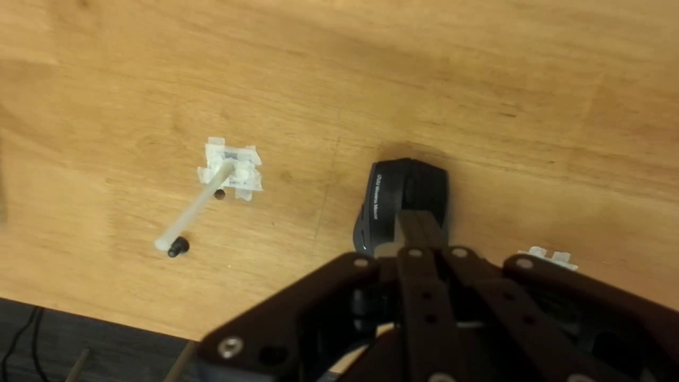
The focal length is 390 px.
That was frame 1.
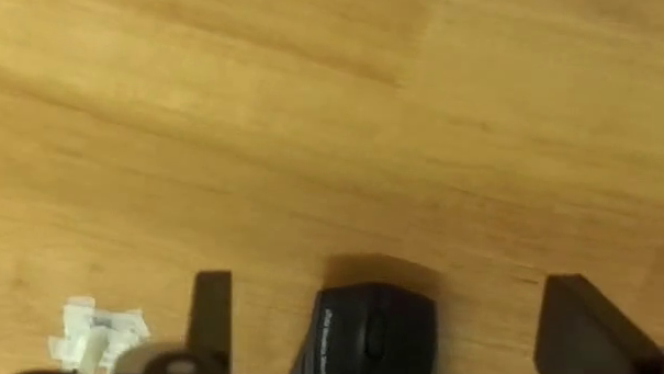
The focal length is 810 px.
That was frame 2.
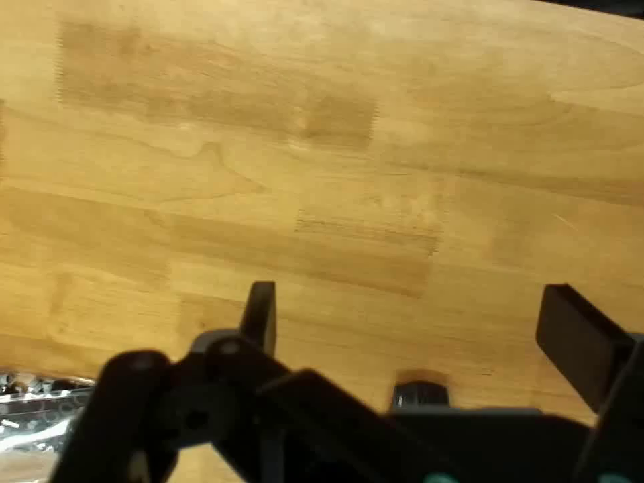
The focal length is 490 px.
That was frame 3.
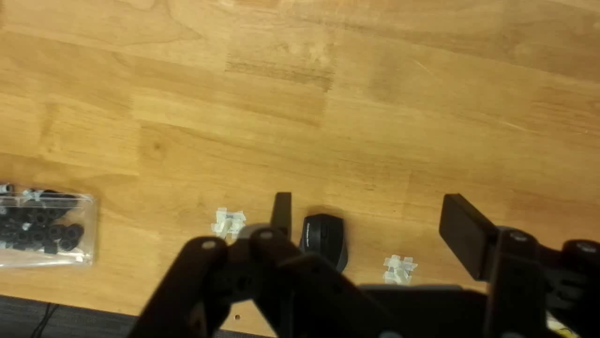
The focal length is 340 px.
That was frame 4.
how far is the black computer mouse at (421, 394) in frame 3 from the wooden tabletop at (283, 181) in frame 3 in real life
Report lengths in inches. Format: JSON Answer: {"estimate_in": 9.8}
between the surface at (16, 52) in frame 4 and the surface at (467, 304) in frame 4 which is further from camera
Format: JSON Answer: {"estimate": "surface at (16, 52) in frame 4"}
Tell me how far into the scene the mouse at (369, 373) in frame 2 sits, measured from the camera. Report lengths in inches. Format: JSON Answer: {"estimate_in": 13.8}
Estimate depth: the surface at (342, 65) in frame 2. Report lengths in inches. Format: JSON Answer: {"estimate_in": 13.3}
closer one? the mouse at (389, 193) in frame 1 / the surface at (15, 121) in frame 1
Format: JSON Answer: {"estimate": "mouse at (389, 193) in frame 1"}
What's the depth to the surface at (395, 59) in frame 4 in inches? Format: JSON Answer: {"estimate_in": 16.9}
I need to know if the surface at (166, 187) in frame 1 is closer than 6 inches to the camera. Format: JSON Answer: {"estimate": false}
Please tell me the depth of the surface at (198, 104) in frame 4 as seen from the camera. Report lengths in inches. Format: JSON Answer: {"estimate_in": 17.5}
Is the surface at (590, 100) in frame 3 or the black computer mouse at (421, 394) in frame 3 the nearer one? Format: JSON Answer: {"estimate": "surface at (590, 100) in frame 3"}
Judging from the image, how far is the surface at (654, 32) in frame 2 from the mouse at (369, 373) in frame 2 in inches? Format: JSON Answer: {"estimate_in": 7.1}
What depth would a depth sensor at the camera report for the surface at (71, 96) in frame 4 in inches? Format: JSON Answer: {"estimate_in": 17.4}
